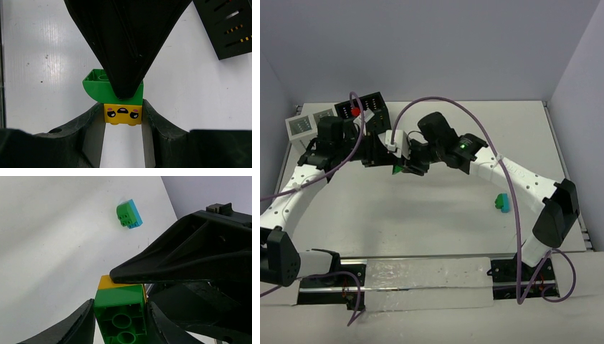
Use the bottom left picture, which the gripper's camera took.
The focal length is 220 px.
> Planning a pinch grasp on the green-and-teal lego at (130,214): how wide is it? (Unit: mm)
Around 51 mm.
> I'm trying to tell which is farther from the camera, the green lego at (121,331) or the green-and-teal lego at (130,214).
The green-and-teal lego.
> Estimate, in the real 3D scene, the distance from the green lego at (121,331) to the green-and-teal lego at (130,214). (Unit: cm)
Around 40.4 cm.
